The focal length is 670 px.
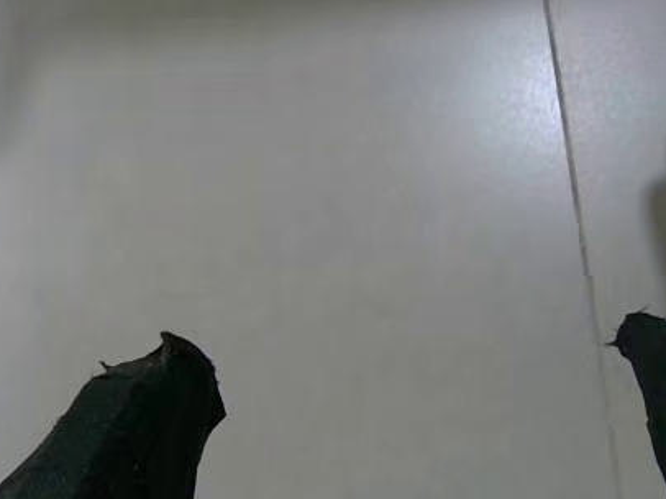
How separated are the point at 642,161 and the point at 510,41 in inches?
5.05

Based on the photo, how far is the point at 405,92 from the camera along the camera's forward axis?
1.633ft

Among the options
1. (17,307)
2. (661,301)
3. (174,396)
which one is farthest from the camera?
(17,307)

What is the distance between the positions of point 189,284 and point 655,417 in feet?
1.522

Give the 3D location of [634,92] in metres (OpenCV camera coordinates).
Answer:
(0.212, -0.110, 0.461)

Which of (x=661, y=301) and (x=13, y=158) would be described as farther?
(x=13, y=158)

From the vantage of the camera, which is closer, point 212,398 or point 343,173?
point 212,398

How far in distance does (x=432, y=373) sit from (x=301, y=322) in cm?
10.6

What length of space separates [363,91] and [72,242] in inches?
10.52

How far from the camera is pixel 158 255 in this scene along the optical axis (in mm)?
535

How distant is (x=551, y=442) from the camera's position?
45.3 cm

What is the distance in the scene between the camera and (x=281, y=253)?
50.5cm

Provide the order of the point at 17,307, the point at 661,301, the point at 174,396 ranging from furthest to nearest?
the point at 17,307, the point at 661,301, the point at 174,396

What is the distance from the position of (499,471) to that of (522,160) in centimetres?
22.7

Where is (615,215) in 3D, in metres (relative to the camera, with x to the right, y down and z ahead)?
(0.200, -0.024, 0.458)

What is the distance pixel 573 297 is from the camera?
0.459 metres

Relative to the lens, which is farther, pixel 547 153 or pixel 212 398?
pixel 547 153

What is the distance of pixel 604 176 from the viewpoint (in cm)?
46.3

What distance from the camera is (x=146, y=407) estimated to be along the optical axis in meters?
0.080

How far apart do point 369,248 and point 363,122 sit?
95mm

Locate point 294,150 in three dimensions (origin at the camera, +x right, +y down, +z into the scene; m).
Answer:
(-0.029, -0.074, 0.510)

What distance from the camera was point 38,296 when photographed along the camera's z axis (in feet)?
1.842

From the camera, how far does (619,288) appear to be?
0.449m
